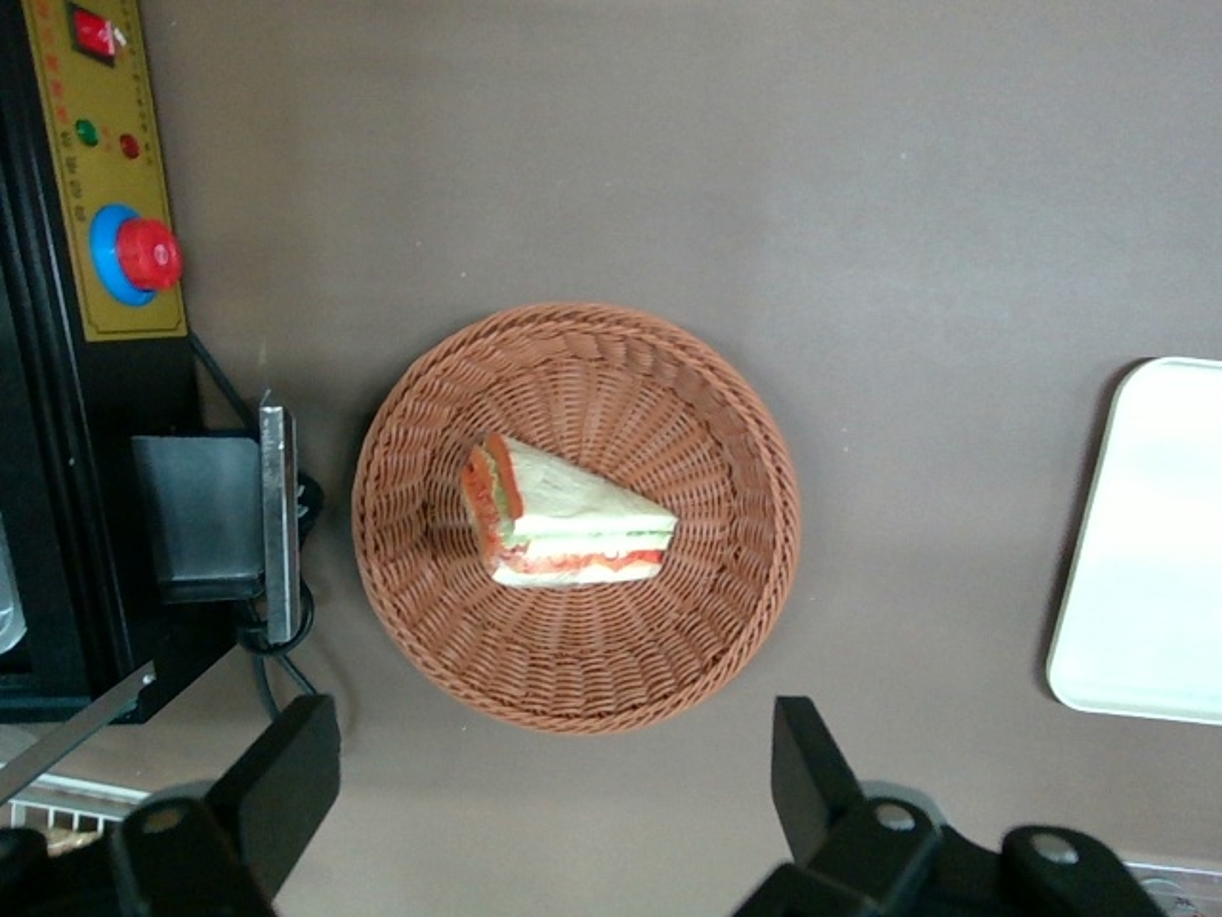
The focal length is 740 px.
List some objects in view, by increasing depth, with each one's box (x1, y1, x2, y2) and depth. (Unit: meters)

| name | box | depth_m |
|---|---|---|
| sandwich | [462, 434, 678, 586] | 0.408 |
| brown wicker basket | [353, 304, 800, 734] | 0.505 |
| white plastic tray | [1048, 357, 1222, 724] | 0.547 |

